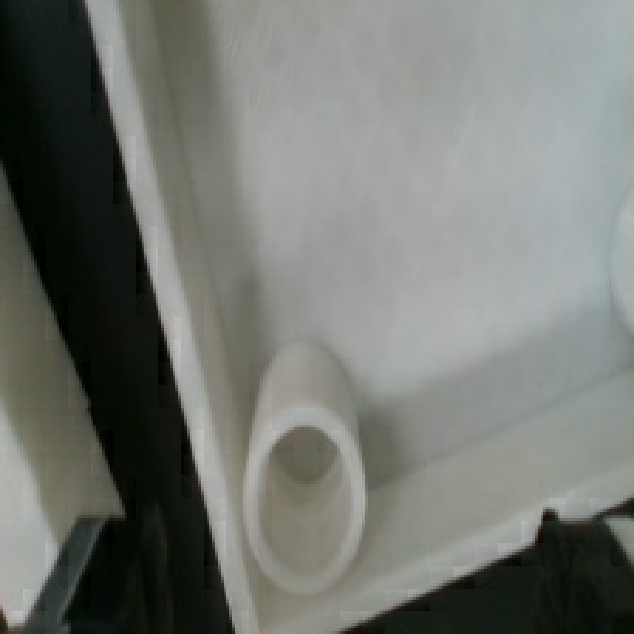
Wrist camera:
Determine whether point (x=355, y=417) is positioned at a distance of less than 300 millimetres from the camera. Yes.
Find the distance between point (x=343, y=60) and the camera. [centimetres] Roughly 12.2 centimetres.
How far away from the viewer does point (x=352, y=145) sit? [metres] Roughly 0.125 metres.
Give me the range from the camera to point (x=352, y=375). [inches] Roughly 5.4 inches.
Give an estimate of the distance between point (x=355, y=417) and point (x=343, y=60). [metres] Roughly 0.056 metres.
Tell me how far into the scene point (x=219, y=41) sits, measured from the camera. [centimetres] Roughly 11.9 centimetres.
